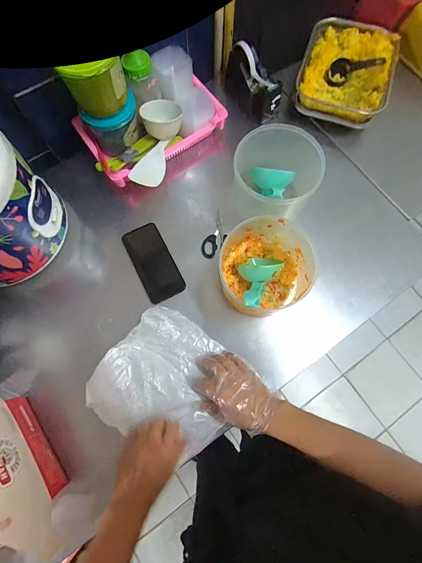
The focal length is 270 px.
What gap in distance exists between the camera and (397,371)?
4.307ft

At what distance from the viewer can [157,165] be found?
23.18 inches

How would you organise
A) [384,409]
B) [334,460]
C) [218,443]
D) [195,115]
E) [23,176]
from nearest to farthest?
[334,460]
[23,176]
[218,443]
[195,115]
[384,409]

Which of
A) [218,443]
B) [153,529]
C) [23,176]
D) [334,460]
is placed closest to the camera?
[334,460]

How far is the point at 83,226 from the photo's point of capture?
669 mm

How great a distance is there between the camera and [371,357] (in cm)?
132.3

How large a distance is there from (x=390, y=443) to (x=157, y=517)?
3.487 ft

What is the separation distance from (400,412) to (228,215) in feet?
4.293

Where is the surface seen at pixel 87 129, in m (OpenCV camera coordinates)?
(-0.266, -0.328, 0.588)

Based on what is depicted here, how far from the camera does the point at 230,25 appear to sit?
631mm

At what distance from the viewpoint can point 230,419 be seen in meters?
0.459

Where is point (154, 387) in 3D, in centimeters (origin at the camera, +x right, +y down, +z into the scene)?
(-10.6, 19.8, 51.1)

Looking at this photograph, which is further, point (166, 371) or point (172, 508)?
point (172, 508)

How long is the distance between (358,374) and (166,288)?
3.879 ft

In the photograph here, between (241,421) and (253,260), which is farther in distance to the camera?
(253,260)

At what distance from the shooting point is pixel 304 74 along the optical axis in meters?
0.643

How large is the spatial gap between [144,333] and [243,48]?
0.643m

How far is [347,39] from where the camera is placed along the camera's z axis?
681 mm

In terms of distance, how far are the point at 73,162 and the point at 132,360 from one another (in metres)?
0.526

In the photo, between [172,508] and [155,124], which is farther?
[172,508]

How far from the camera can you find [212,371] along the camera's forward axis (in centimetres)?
48.8

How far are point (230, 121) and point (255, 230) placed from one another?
0.416 m

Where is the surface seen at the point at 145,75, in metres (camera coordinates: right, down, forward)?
(-0.131, -0.414, 0.548)
